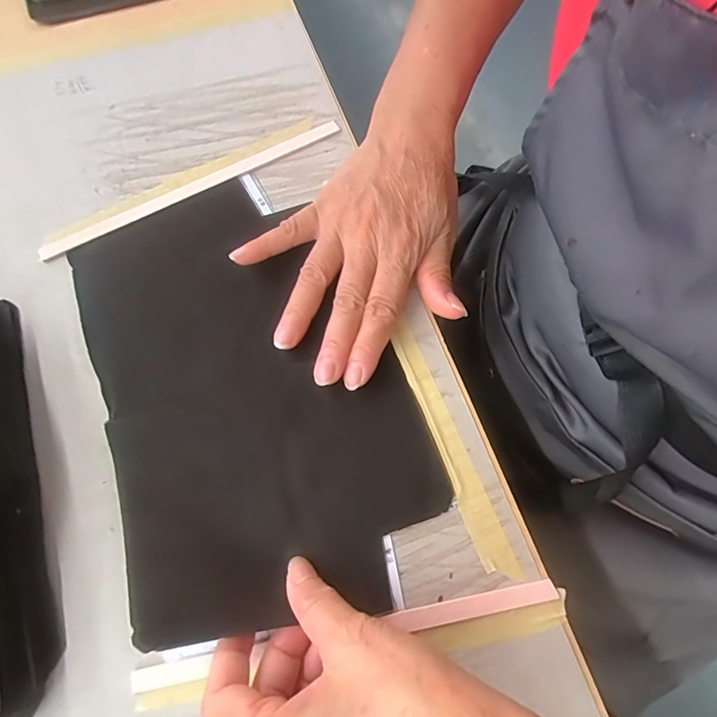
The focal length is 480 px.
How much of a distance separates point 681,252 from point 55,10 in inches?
18.75

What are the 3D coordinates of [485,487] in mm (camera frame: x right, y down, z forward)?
(72, 73, 271)

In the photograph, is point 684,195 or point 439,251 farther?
point 439,251

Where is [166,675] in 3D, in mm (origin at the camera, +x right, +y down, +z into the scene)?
(-95, 156, 237)

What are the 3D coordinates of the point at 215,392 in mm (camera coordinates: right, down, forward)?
(-86, 20, 287)

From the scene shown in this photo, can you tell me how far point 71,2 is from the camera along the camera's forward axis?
384 mm

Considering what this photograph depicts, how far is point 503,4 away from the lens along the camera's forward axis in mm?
318

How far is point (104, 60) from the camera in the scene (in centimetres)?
37.1

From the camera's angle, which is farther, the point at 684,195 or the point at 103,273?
the point at 103,273

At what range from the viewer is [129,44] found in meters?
0.380

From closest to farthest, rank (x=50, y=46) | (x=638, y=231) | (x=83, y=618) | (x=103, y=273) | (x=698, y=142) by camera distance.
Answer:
(x=698, y=142) < (x=638, y=231) < (x=83, y=618) < (x=103, y=273) < (x=50, y=46)

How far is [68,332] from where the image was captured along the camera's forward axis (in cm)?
29.6

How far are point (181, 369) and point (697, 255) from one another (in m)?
0.264

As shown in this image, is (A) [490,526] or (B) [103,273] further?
(B) [103,273]

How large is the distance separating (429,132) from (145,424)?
24.3 cm

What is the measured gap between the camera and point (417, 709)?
0.534 feet

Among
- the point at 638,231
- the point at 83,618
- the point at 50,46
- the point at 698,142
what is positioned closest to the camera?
the point at 698,142

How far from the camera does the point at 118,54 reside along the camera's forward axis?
37.7 centimetres

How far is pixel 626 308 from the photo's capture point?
0.223m

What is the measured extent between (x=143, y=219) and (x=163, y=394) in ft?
0.409

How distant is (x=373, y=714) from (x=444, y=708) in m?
0.025

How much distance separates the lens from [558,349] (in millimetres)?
315

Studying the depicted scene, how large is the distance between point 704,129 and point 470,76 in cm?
18.4
